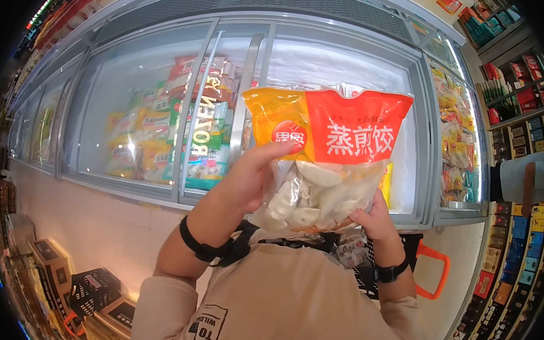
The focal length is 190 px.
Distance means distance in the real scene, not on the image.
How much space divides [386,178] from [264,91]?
721mm

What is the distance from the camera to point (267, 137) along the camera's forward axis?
0.792 feet

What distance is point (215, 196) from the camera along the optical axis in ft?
0.803

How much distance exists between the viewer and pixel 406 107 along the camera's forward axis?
21.1cm

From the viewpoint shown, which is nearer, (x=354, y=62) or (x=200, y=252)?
(x=200, y=252)

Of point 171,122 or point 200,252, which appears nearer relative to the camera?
point 200,252

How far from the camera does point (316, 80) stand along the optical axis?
2.854ft

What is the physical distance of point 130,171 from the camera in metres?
0.748

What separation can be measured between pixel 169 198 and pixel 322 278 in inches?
17.70

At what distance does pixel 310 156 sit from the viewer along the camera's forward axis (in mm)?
246

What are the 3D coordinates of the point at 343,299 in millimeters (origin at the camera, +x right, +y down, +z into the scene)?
(105, 190, 223)

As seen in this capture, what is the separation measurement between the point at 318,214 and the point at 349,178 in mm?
67

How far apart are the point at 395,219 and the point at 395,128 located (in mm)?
509

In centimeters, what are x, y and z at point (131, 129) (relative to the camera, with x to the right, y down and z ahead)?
(-67.3, -20.2, 73.0)

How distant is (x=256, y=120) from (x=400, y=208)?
68.4 centimetres

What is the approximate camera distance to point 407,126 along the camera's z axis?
625mm

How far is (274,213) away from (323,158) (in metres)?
0.096

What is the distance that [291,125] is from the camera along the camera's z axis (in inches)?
9.43

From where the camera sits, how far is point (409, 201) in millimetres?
586

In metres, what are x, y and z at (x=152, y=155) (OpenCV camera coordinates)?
(-0.584, -0.077, 0.813)
